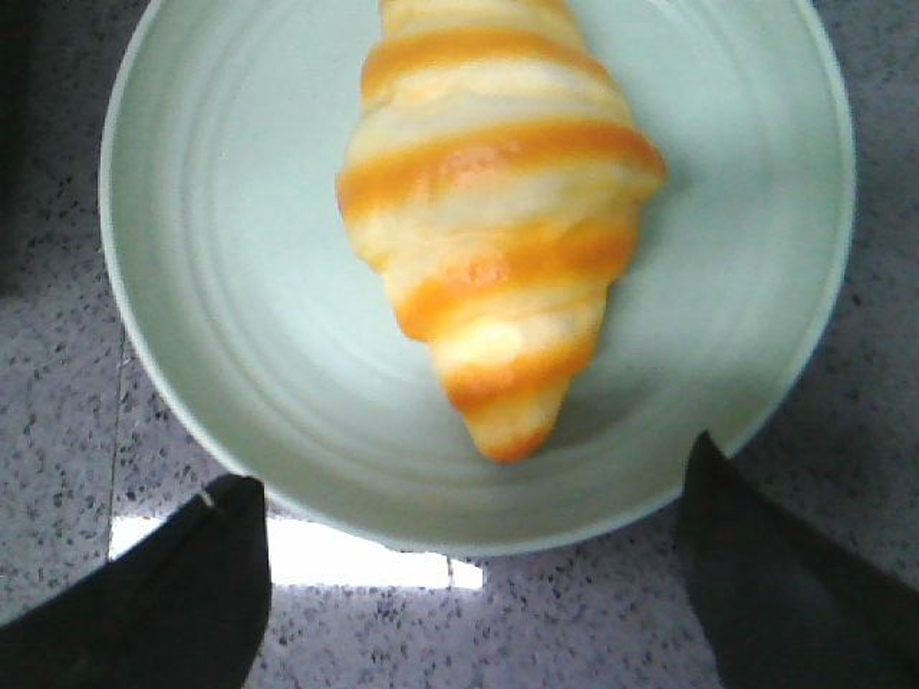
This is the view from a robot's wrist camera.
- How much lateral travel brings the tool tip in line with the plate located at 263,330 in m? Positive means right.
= -0.059
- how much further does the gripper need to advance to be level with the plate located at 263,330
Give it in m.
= 0.094
